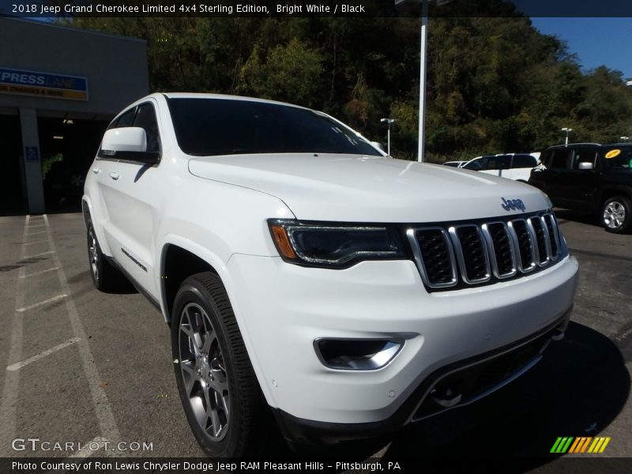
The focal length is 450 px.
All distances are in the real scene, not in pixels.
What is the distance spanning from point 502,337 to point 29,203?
15.0 metres

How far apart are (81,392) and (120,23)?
3205 centimetres

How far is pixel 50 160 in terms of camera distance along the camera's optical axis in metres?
22.5

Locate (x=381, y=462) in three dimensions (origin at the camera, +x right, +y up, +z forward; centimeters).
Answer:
(31, -105, 211)

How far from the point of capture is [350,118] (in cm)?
3619

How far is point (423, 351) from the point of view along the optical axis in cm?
153

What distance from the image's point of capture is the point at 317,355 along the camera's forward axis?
4.95 ft

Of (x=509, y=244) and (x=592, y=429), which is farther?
(x=592, y=429)

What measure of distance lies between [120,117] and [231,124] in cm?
193

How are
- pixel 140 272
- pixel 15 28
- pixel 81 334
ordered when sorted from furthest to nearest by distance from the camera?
1. pixel 15 28
2. pixel 81 334
3. pixel 140 272

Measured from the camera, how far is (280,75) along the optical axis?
31922 millimetres

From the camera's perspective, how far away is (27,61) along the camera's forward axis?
42.3 ft

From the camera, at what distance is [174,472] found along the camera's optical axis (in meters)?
2.06

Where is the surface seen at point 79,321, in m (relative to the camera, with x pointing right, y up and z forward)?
(-2.03, -0.72, 3.90)

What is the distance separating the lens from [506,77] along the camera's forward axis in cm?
4747

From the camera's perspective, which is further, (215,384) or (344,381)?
(215,384)

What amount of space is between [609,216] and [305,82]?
2665cm

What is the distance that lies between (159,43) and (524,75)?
133 feet

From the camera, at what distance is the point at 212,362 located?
204 cm

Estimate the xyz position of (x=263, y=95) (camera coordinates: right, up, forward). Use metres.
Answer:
(-3.71, 9.95, 31.95)

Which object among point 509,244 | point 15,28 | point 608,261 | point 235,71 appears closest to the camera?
point 509,244

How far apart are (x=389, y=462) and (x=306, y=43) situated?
3648 centimetres

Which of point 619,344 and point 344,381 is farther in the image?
point 619,344
